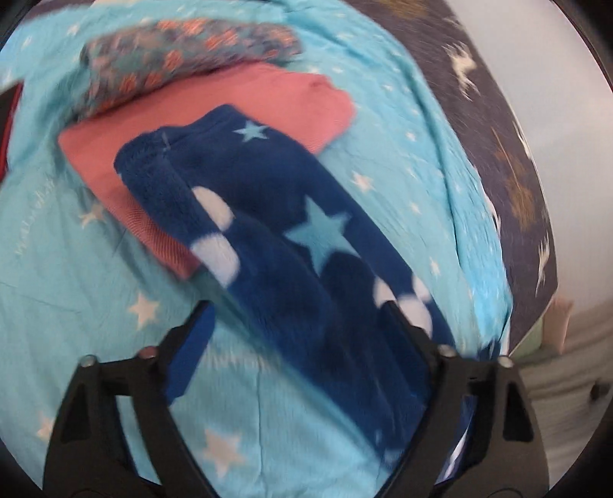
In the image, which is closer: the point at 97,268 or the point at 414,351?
the point at 414,351

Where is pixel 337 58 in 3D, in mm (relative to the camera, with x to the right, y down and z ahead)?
(79, -370, 359)

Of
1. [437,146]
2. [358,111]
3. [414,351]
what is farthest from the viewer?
[437,146]

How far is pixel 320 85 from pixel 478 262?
0.614m

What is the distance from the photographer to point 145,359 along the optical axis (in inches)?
2.20

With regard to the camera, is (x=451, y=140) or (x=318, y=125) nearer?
(x=318, y=125)

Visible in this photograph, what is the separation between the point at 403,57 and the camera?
0.469m

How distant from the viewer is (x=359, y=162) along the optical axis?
223mm

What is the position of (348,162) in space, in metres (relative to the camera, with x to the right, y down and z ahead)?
(0.049, -0.079, 0.216)

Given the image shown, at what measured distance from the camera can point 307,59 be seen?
295mm

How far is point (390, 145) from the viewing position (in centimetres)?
27.8

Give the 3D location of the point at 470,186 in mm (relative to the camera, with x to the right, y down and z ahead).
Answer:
(475, -156, 507)

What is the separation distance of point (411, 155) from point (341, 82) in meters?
0.219

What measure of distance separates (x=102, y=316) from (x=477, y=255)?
29.11 inches

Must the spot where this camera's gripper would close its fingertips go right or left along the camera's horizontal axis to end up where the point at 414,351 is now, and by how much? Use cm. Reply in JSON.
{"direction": "right", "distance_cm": 4.2}

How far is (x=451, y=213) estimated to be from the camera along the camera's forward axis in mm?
481

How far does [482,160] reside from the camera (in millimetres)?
562

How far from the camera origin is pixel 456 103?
1.772 ft

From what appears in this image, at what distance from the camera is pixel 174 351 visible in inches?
2.48

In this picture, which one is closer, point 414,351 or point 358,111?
point 414,351

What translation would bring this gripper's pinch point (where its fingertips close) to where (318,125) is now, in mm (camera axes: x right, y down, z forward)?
(19, -139, 61)

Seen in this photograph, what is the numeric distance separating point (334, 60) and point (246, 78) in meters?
0.274

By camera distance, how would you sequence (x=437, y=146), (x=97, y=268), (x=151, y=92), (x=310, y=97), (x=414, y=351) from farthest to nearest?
(x=437, y=146) → (x=310, y=97) → (x=151, y=92) → (x=97, y=268) → (x=414, y=351)

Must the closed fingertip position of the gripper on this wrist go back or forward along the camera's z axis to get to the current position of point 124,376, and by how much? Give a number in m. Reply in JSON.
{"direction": "back", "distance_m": 0.084}

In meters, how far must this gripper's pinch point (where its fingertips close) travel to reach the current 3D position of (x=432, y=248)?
0.173

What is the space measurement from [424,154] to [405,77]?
25.0cm

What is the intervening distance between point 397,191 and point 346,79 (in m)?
0.248
